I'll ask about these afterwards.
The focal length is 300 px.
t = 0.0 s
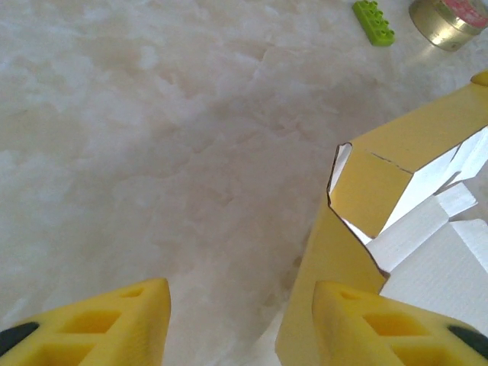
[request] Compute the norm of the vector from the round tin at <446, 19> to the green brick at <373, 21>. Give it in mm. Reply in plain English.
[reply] roughly 114 mm
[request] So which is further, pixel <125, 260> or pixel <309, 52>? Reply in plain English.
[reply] The more distant is pixel <309, 52>.
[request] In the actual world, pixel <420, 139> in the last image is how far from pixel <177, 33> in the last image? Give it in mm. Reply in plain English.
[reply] I get 224 mm.
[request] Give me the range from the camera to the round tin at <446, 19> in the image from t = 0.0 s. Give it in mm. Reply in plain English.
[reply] That's 390 mm.
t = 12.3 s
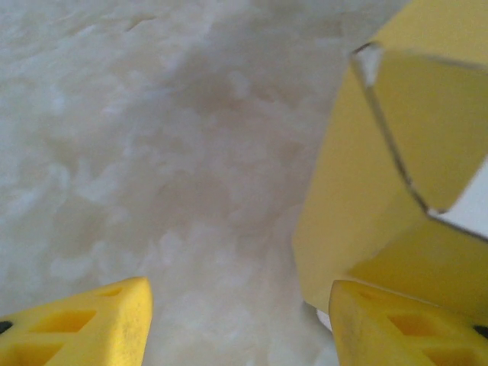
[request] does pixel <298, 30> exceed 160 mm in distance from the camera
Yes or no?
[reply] Yes
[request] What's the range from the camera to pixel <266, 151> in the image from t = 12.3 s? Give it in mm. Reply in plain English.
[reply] I'd say 216 mm.
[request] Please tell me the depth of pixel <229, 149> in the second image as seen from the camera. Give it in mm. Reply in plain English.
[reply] 215 mm.
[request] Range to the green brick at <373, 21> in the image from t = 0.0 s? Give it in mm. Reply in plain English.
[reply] Looks like 361 mm.
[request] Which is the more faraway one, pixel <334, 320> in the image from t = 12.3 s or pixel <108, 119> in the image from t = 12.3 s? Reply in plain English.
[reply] Pixel <108, 119> in the image from t = 12.3 s, by depth.
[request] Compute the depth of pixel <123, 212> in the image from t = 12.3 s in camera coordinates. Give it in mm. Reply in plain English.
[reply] Its depth is about 195 mm.
